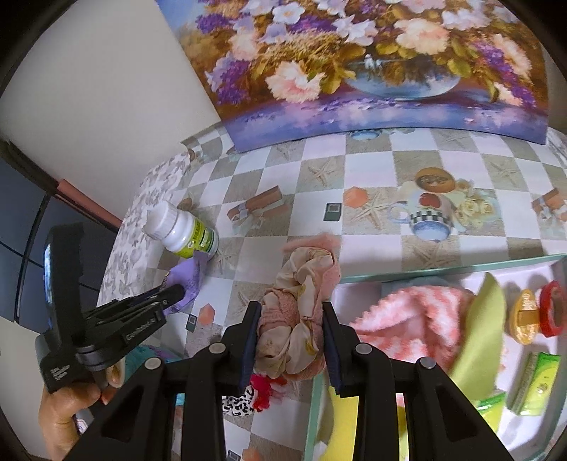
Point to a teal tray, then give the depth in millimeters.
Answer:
[443, 271], 152 millimeters

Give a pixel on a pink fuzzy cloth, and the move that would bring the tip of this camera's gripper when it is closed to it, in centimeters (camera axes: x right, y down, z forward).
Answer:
[411,319], offset (9.1, 1.5, 0.8)

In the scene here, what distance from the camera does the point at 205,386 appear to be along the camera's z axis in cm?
5.7

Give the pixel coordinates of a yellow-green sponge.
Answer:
(482, 326)

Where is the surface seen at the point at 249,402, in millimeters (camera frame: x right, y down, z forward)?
(-42, 167, 194)

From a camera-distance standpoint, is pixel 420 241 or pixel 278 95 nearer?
pixel 420 241

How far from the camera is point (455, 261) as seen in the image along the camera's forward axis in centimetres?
16.9

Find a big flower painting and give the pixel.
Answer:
(354,64)

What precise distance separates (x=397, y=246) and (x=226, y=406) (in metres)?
0.249

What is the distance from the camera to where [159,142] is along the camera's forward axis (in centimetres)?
51.9

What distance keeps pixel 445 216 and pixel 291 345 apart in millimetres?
208

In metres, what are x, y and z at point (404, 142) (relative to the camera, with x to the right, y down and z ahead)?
(0.161, -0.147, 0.242)

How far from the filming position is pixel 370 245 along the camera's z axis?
0.216 m

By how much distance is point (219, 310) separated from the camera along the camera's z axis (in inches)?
10.52

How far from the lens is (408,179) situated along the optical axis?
0.728 feet

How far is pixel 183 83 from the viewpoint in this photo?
0.342 meters

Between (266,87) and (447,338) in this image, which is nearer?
(447,338)

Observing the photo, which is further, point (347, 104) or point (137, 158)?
point (137, 158)

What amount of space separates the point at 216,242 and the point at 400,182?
260 mm

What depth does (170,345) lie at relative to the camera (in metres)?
0.281

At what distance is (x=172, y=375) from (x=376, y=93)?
1.147 ft
